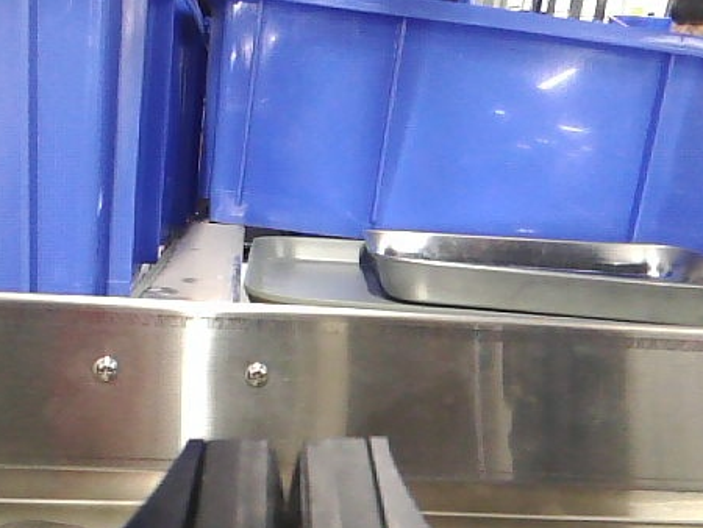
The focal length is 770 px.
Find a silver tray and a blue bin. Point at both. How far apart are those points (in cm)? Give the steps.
Silver tray: at (672, 291), depth ≈ 43.0 cm
Blue bin: at (460, 117), depth ≈ 55.1 cm
Offset in the image plane ≈ 14.8 cm
Depth offset = 55.1 - 43.0 = 12.1 cm
Straight-line distance = √(offset in the image plane² + depth offset²) = √(14.8² + 12.1²) = 19.1 cm
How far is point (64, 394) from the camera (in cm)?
29.8
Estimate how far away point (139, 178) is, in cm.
34.5
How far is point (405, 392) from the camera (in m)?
0.30
